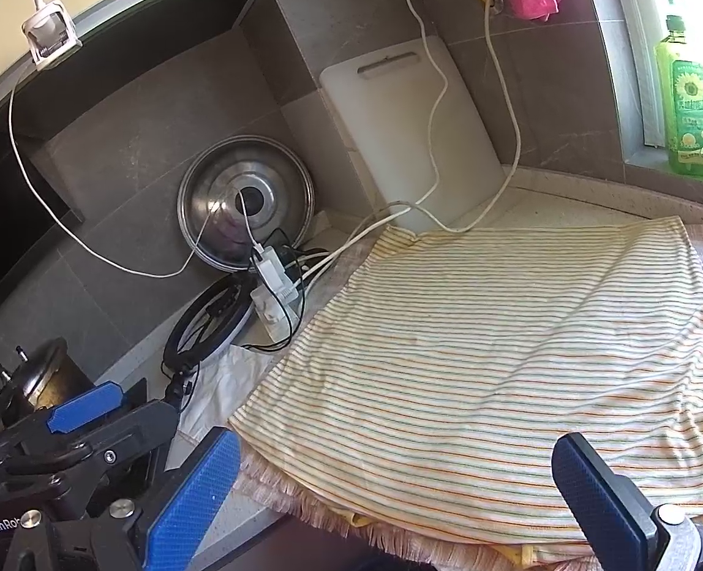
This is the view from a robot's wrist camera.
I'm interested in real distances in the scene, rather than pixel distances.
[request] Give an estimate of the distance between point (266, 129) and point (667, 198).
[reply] 79.1 centimetres
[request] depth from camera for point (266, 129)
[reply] It's 78.6 centimetres away.
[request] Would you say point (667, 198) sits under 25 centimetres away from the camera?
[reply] no
